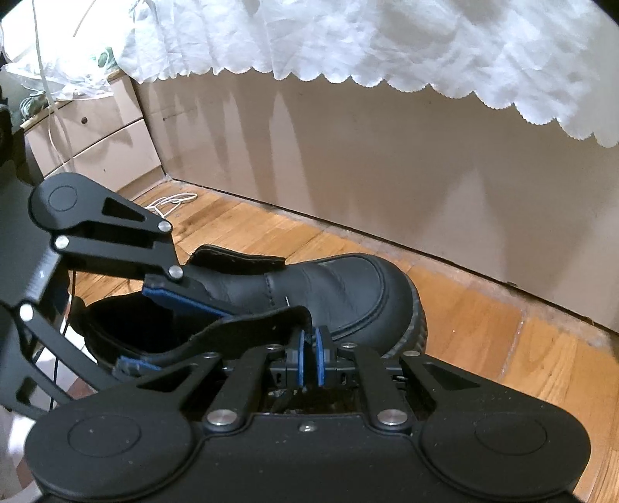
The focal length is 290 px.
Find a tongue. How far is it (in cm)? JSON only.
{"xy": [240, 263], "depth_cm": 19.2}
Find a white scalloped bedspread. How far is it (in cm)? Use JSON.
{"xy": [425, 47], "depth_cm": 15.7}
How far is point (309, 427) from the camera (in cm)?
5.4
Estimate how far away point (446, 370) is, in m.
0.08
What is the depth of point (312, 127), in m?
0.32
